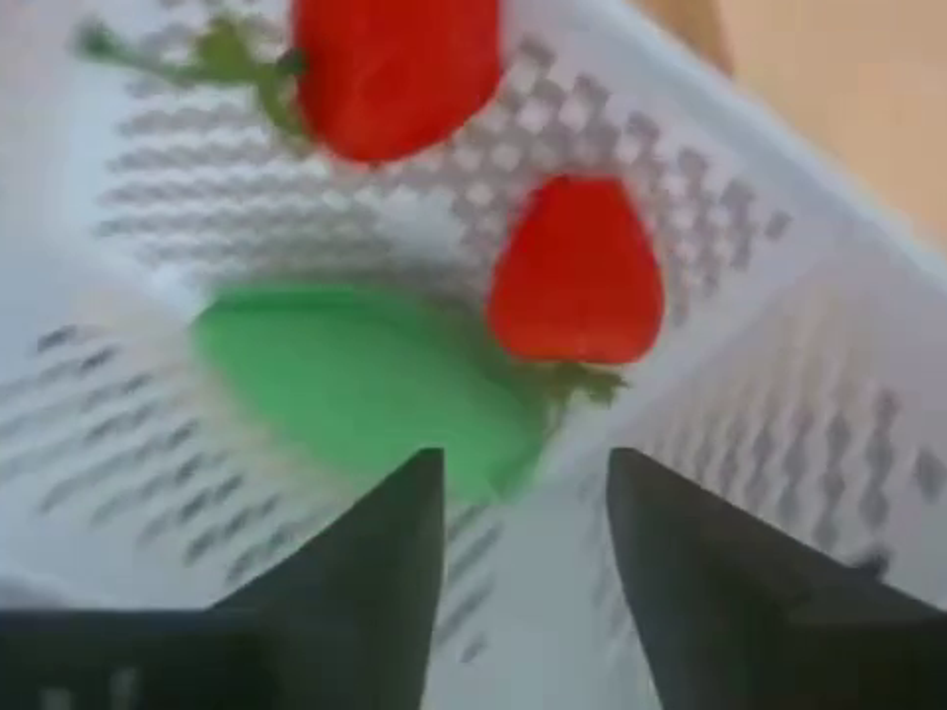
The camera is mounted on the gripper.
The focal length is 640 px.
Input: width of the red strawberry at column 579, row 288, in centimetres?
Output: Around 3.6 centimetres, I'd say.
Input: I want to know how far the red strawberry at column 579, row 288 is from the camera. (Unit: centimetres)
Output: Roughly 13.6 centimetres from the viewpoint.
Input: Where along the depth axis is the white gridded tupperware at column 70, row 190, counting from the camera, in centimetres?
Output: Approximately 16.3 centimetres.
